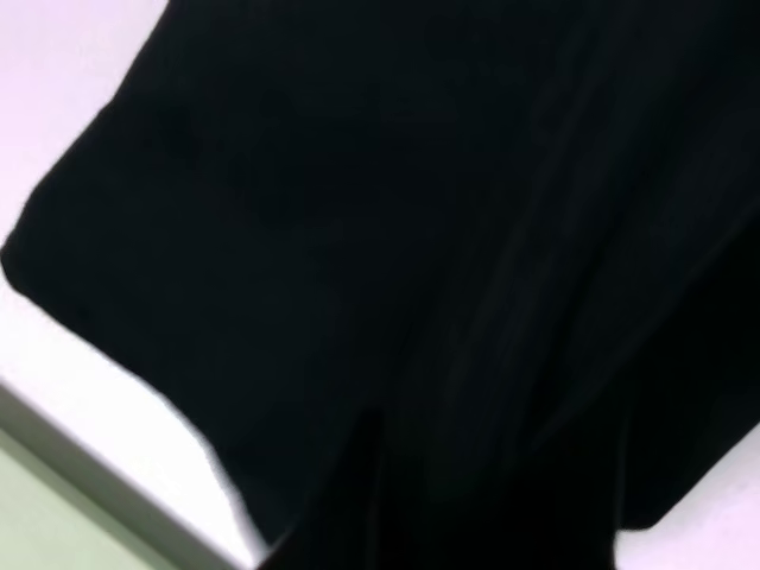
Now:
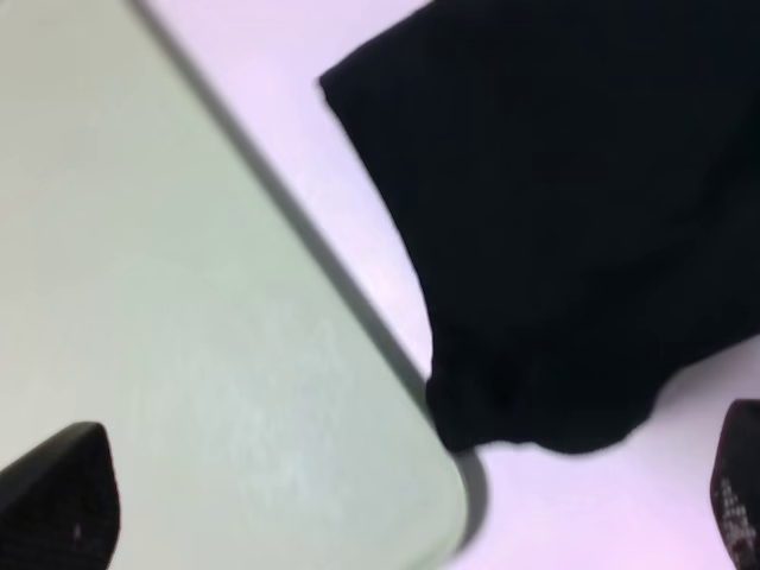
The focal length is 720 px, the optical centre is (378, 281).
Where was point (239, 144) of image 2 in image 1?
out of view
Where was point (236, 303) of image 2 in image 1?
[47, 518]
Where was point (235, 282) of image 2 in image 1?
[35, 490]
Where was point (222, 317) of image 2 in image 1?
[37, 542]
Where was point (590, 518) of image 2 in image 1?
out of view
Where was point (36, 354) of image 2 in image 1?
out of view
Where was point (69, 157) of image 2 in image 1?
out of view
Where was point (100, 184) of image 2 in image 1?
out of view
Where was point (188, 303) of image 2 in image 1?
out of view
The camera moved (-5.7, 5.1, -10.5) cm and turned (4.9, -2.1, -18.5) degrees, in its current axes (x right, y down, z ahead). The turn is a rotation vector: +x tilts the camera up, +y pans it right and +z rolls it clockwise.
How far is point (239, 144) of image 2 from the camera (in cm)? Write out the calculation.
In image 1: out of view, so can't triangulate
Depth by eye ≈ 35.0 cm
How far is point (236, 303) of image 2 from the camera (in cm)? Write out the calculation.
In image 1: (47, 518)
Lens distortion: small
With the camera's turn undone = (47, 518) rotated by (-4.9, 2.1, 18.5) degrees = (2, 467)
Disparity in x = 2 - 236 = -234 px
Pixels from centre = 2 - 378 = -376 px
Depth = (focal length · move right - pixels from centre · move ahead) / disparity = (720 · (-5.7) - (-376) · (-10.5)) / (-234) = (-4104 - 3948) / (-234) = -8052 / (-234) = 34.4 cm
